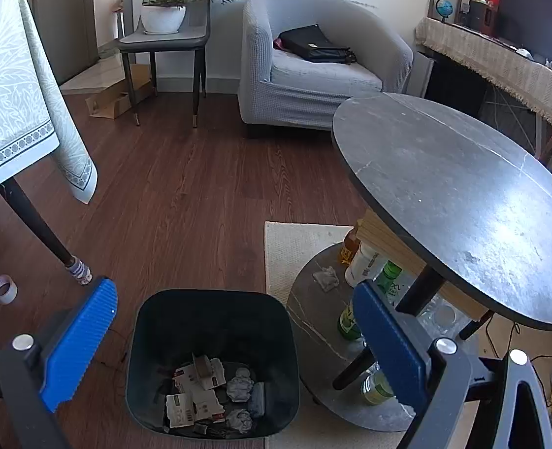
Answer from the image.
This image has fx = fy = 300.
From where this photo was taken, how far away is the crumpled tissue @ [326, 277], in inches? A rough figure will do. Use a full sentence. The range from the camera to the crumpled tissue @ [326, 277] is 27 in.
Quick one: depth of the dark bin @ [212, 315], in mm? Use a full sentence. In camera coordinates, the dark bin @ [212, 315] has a depth of 492 mm.
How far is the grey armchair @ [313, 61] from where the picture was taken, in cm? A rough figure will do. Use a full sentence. Seen from the camera, the grey armchair @ [313, 61] lies at a depth of 118 cm.
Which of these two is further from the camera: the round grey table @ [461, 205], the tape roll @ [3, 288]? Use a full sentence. Depth comparison of the round grey table @ [461, 205] and the tape roll @ [3, 288]: the farther is the tape roll.
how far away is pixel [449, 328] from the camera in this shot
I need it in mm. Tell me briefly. Pixel [449, 328] is at a depth of 619 mm.
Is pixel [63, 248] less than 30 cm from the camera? no
